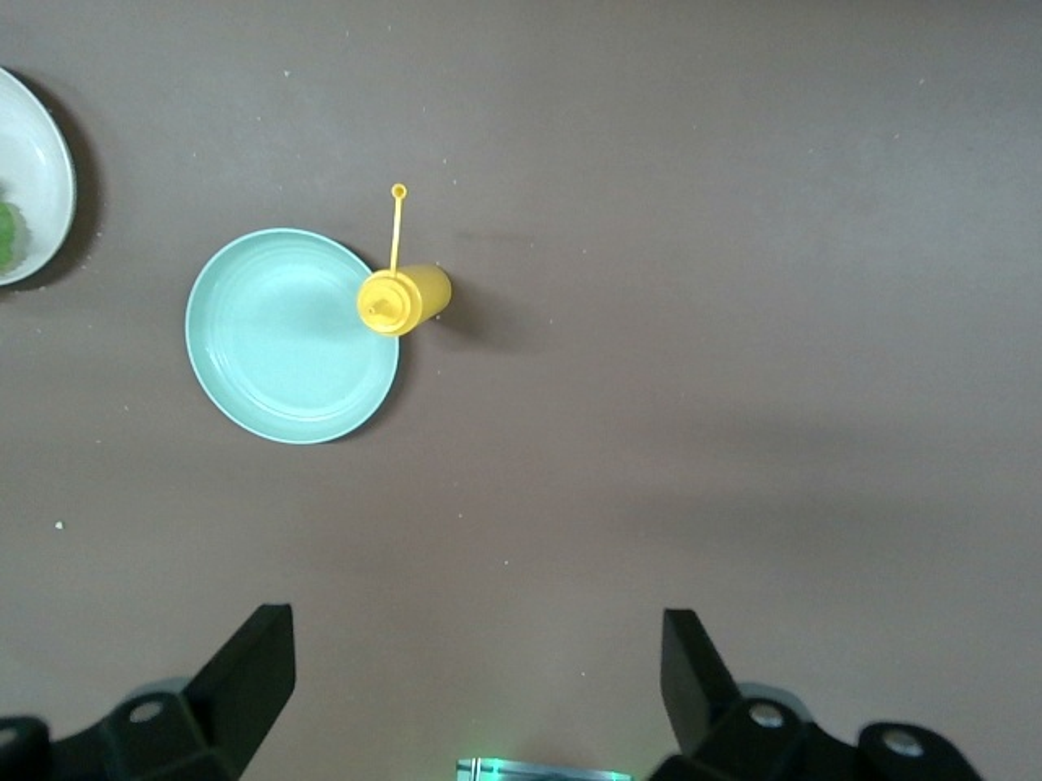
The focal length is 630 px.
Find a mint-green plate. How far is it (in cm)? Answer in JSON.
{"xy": [284, 357], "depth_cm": 59.3}
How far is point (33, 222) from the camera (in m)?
0.58
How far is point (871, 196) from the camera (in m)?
0.55
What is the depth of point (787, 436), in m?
0.59
